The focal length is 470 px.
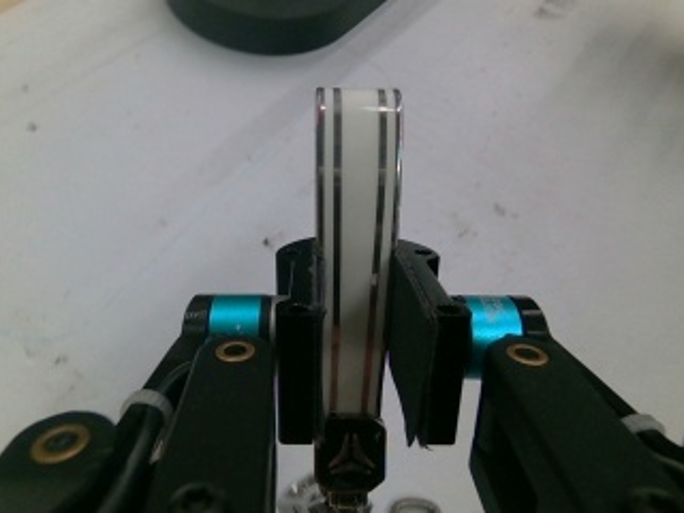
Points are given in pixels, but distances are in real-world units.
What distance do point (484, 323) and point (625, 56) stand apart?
420 mm

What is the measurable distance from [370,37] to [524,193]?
0.163 m

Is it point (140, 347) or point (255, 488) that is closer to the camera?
point (255, 488)

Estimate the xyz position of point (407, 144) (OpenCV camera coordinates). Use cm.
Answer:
(4.2, -7.3, 30.5)

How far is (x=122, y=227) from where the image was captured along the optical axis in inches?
9.37

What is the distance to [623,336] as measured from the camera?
268mm

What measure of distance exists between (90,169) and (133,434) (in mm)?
235

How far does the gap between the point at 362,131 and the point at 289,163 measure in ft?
0.663

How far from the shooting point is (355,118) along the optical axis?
83mm

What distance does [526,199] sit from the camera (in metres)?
0.302

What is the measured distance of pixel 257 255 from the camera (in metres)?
0.246

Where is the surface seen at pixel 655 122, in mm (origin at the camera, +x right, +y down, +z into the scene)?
(234, -100, 364)

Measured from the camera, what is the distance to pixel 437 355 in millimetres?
77

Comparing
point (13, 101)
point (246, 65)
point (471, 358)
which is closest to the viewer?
point (471, 358)

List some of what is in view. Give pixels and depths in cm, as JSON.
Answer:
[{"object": "white key fob", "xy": [358, 257], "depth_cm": 9.0}]

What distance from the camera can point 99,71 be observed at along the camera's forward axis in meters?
0.285

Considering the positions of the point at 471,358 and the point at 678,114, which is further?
the point at 678,114

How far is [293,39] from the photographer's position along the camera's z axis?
31.4cm
